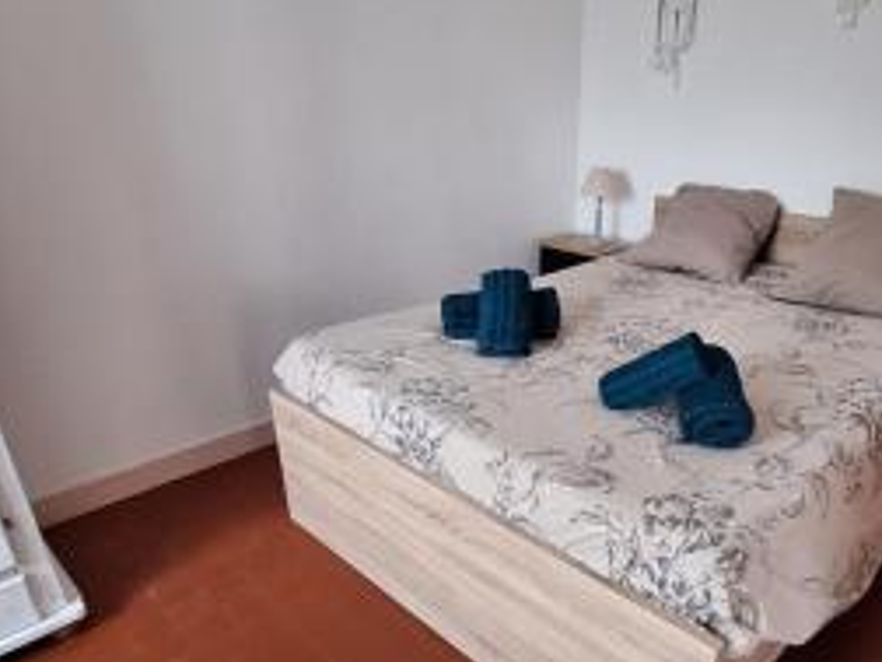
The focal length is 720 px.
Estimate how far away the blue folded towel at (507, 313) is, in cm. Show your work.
Opposite edges: (504, 267), (504, 359)
True span ≈ 24.6 cm
Span in pixels = 359 − 267 = 92 px
Depth = focal length × true span ÷ span in pixels = 720 × 24.6 ÷ 92 = 192.5 cm
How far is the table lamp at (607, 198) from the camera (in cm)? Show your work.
Opposite edges: (605, 166), (605, 238)
True span ≈ 33.8 cm
Span in pixels = 238 − 166 = 72 px
Depth = focal length × true span ÷ span in pixels = 720 × 33.8 ÷ 72 = 338.0 cm
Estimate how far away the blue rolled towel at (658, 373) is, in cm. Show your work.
Opposite edges: (600, 403), (706, 355)
True span ≈ 26.3 cm
Span in pixels = √((706 − 600)² + (403 − 355)²) = 116 px
Depth = focal length × true span ÷ span in pixels = 720 × 26.3 ÷ 116 = 163.2 cm
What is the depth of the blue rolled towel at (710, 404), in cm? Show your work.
Opposite edges: (714, 345), (714, 450)
True span ≈ 22.4 cm
Span in pixels = 450 − 345 = 105 px
Depth = focal length × true span ÷ span in pixels = 720 × 22.4 ÷ 105 = 153.6 cm
